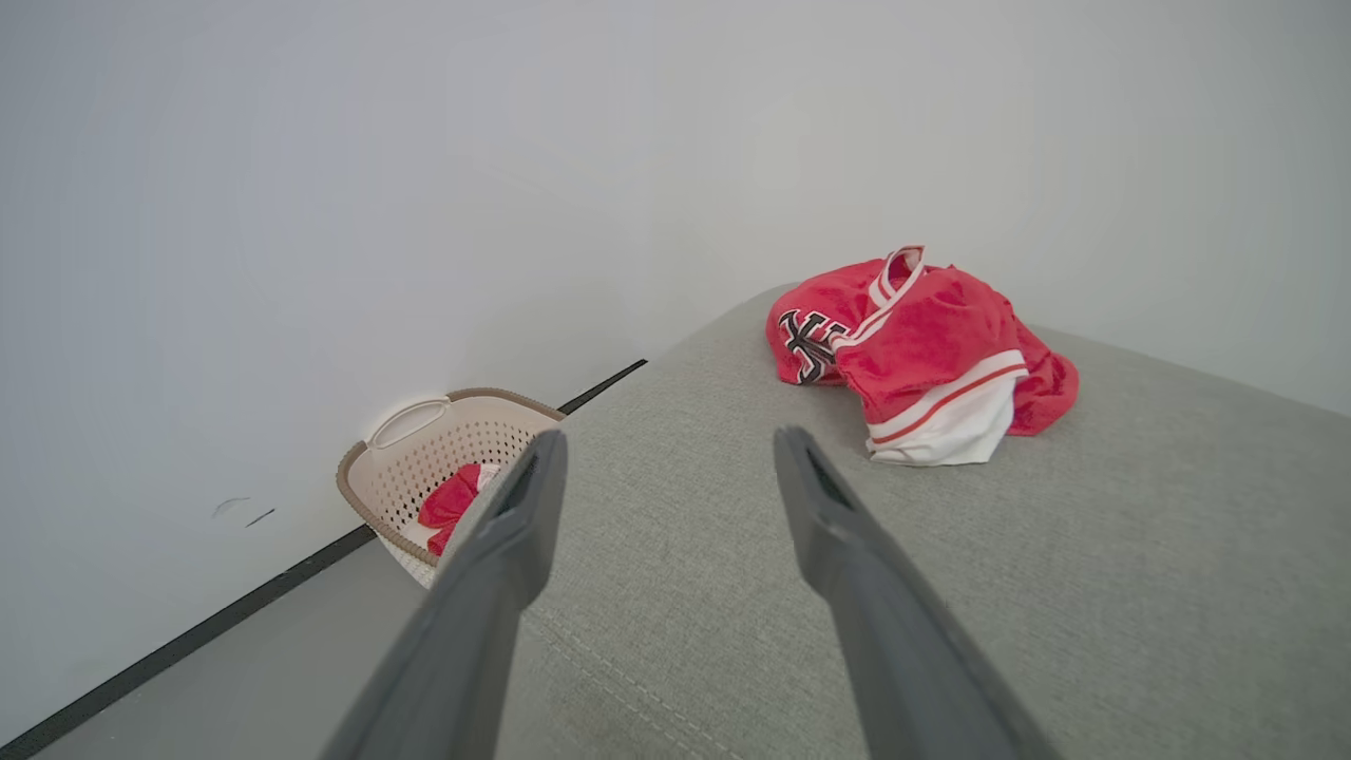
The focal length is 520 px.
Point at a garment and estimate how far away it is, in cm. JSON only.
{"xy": [917, 353], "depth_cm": 30.5}
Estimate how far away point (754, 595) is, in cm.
24.5
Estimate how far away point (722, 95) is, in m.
0.740
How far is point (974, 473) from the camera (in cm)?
30.1
